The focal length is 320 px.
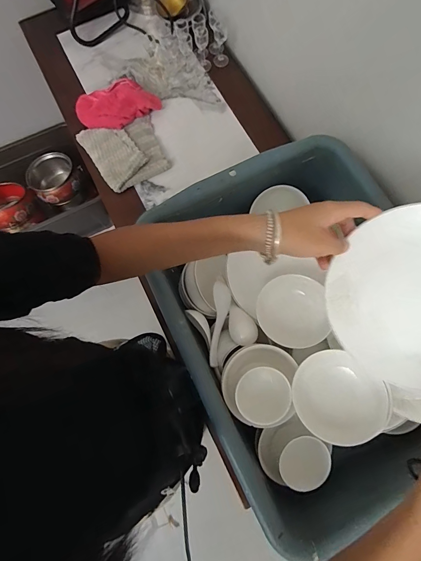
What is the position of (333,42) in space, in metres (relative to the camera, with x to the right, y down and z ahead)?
(0.278, -0.537, 0.718)

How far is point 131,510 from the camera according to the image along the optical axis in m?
0.399

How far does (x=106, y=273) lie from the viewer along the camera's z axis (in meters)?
0.393

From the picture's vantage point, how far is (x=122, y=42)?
778mm

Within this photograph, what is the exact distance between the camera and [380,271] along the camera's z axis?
34.7 centimetres

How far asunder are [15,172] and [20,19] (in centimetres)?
51.3

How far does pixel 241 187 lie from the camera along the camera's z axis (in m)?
0.528

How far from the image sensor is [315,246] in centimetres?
31.6

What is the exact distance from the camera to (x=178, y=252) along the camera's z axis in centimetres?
36.1

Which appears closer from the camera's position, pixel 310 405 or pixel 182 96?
pixel 310 405

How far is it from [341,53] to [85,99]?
591 mm

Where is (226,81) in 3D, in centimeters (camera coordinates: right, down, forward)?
(4.0, -49.0, 78.3)

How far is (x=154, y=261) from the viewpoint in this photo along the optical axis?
0.377 m

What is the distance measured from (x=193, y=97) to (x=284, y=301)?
56.1 centimetres

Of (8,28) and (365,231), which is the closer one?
(365,231)

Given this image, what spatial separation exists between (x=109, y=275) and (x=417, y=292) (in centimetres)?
34.7

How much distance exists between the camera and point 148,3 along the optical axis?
822 millimetres

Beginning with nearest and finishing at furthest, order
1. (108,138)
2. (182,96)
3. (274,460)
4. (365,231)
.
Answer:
1. (365,231)
2. (274,460)
3. (108,138)
4. (182,96)

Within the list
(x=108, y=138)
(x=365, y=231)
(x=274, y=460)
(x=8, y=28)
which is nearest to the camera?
(x=365, y=231)

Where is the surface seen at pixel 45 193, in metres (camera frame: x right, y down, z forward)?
(-0.573, -0.302, 1.110)

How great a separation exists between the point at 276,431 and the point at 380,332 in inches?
9.66

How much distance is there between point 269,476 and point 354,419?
6.57 inches

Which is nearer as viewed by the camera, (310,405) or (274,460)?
(310,405)
